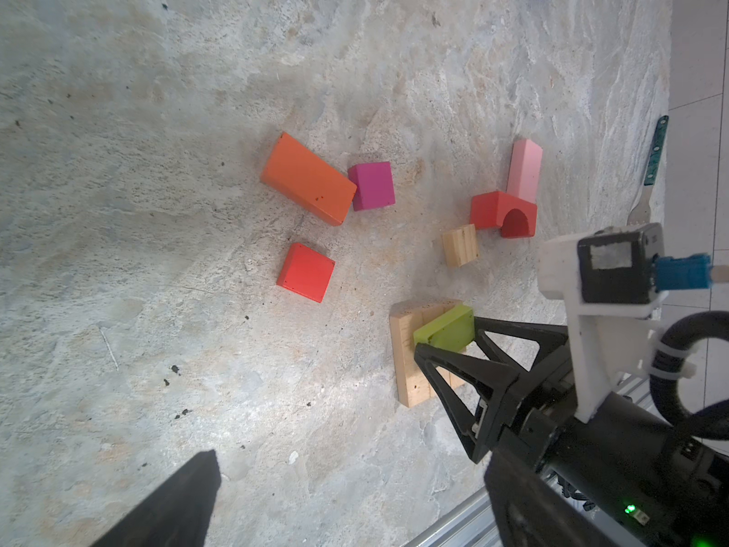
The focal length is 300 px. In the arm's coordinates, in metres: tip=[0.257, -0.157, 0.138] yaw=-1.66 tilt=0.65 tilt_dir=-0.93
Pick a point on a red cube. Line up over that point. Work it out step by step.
Red cube: pixel (306, 272)
Spot straight below the gripper: (254, 363)
Error right in the image ≈ 0.031 m
Error up in the image ≈ 0.058 m
Image right, in the arm's axes = (cos(yaw), sin(yaw)) = (cos(-1.66), sin(-1.66)) = (-0.089, -0.996)
Image up, in the arm's axes = (-sin(yaw), cos(yaw)) = (0.996, -0.089)
Move = error right × image right + error up × image up = 0.031 × (-0.089, -0.996) + 0.058 × (0.996, -0.089) = (0.055, -0.036) m
Target = tip + move = (0.257, -0.157) + (0.055, -0.036) = (0.312, -0.193) m
Length of the move = √(0.055² + (-0.036)²) = 0.066 m
Already lined up (within 0.02 m)? 0.066 ≥ 0.02, so no
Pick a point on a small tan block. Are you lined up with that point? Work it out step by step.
Small tan block: pixel (458, 240)
Spot straight below the gripper: (254, 363)
Error right in the image ≈ 0.175 m
Error up in the image ≈ 0.084 m
Image right, in the arm's axes = (cos(yaw), sin(yaw)) = (cos(-1.66), sin(-1.66)) = (-0.089, -0.996)
Image up, in the arm's axes = (-sin(yaw), cos(yaw)) = (0.996, -0.089)
Move = error right × image right + error up × image up = 0.175 × (-0.089, -0.996) + 0.084 × (0.996, -0.089) = (0.068, -0.182) m
Target = tip + move = (0.257, -0.157) + (0.068, -0.182) = (0.325, -0.339) m
Length of the move = √(0.068² + (-0.182)²) = 0.194 m
Lined up (within 0.02 m)? 0.194 ≥ 0.02, so no
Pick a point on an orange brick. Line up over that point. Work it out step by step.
Orange brick: pixel (297, 173)
Spot straight below the gripper: (254, 363)
Error right in the image ≈ 0.025 m
Error up in the image ≈ 0.117 m
Image right, in the arm's axes = (cos(yaw), sin(yaw)) = (cos(-1.66), sin(-1.66)) = (-0.089, -0.996)
Image up, in the arm's axes = (-sin(yaw), cos(yaw)) = (0.996, -0.089)
Move = error right × image right + error up × image up = 0.025 × (-0.089, -0.996) + 0.117 × (0.996, -0.089) = (0.114, -0.035) m
Target = tip + move = (0.257, -0.157) + (0.114, -0.035) = (0.371, -0.192) m
Length of the move = √(0.114² + (-0.035)²) = 0.119 m
Already lined up (within 0.02 m)? 0.119 ≥ 0.02, so no
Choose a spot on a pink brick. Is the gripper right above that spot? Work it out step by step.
Pink brick: pixel (521, 188)
Spot straight below the gripper: (254, 363)
Error right in the image ≈ 0.262 m
Error up in the image ≈ 0.137 m
Image right, in the arm's axes = (cos(yaw), sin(yaw)) = (cos(-1.66), sin(-1.66)) = (-0.089, -0.996)
Image up, in the arm's axes = (-sin(yaw), cos(yaw)) = (0.996, -0.089)
Move = error right × image right + error up × image up = 0.262 × (-0.089, -0.996) + 0.137 × (0.996, -0.089) = (0.113, -0.273) m
Target = tip + move = (0.257, -0.157) + (0.113, -0.273) = (0.370, -0.430) m
Length of the move = √(0.113² + (-0.273)²) = 0.295 m
Lined up (within 0.02 m)? 0.295 ≥ 0.02, so no
